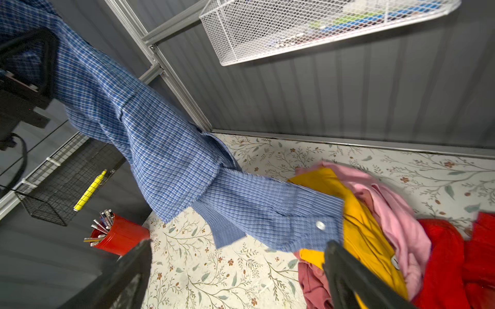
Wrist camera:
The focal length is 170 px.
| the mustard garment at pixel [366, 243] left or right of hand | Right. |
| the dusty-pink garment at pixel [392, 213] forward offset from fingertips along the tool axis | 18.5 centimeters. |
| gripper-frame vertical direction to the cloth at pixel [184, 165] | Down. |
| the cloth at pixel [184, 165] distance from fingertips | 18.7 centimeters. |
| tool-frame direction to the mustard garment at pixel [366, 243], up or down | Down. |
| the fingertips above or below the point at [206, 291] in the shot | Above. |
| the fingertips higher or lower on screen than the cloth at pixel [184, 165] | Lower. |
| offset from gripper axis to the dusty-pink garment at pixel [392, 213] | 30.3 centimeters to the right; 16.6 centimeters down. |
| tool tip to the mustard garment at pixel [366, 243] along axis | 13.7 centimeters. |
